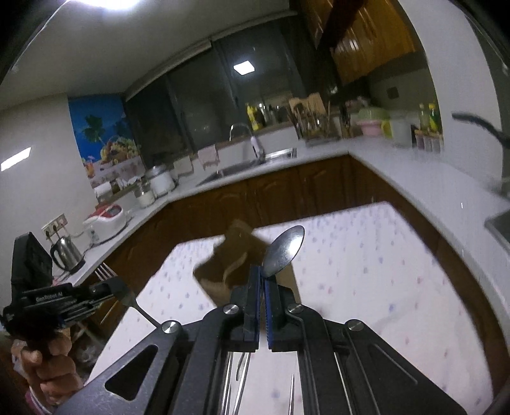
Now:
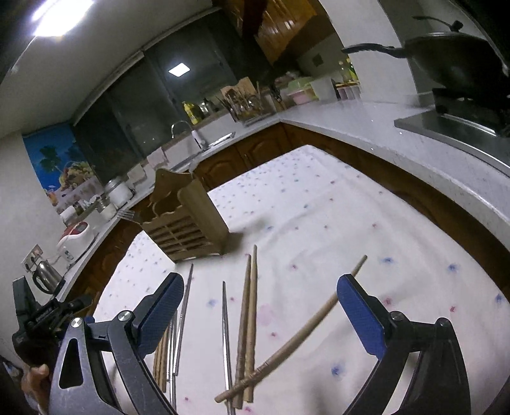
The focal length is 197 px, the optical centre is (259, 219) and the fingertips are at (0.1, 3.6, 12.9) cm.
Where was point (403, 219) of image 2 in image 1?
[468, 352]
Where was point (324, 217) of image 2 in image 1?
[408, 328]
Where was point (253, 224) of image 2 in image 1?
[330, 308]
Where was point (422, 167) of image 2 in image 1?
[500, 302]
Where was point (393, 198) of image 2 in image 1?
[467, 323]
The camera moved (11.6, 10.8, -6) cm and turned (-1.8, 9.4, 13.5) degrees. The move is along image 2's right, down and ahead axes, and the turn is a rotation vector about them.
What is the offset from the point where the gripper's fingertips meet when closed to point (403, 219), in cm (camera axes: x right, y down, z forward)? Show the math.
Same point in image 1: (468, 352)
Lens distortion: too large to triangulate
Estimated depth ~ 20.9 cm
Right of the camera ~ 19.0 cm
Down from the camera ~ 0.1 cm
Offset = (right, down, depth) - fingertips = (19.0, 0.1, 20.9) - (0.1, 3.6, 12.9) = (18.9, -3.5, 8.0) cm
If I closed now, would that point be between the fingertips? no
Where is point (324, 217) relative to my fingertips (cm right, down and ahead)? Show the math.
Same point in image 1: (408, 328)
Lens distortion: too large to triangulate
Estimated depth ~ 29.7 cm
Right of the camera ~ 10.3 cm
Down from the camera ~ -0.3 cm
Offset = (right, down, depth) - fingertips = (10.3, -0.3, 29.7) - (0.1, 3.6, 12.9) = (10.2, -3.9, 16.8) cm
If I closed now, would that point be between the fingertips? no
